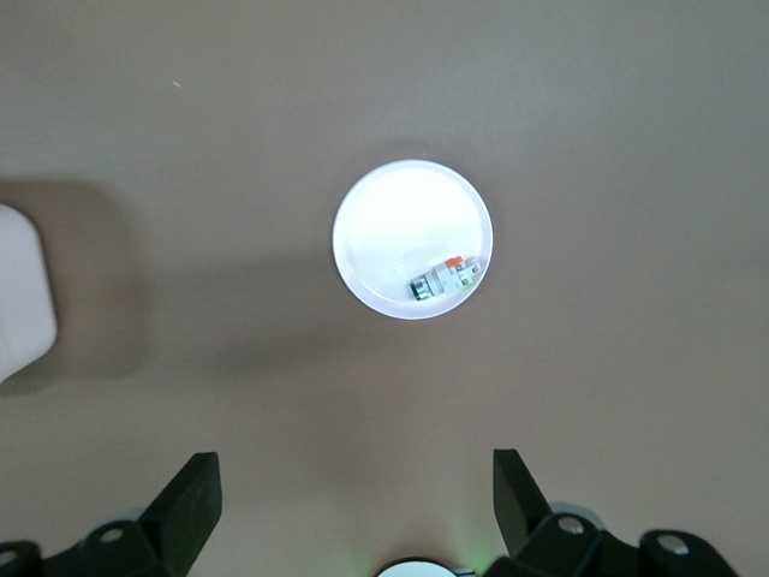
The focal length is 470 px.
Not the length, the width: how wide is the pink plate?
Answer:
7.3 inches wide.
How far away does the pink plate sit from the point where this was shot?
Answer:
Close to 21.7 inches.
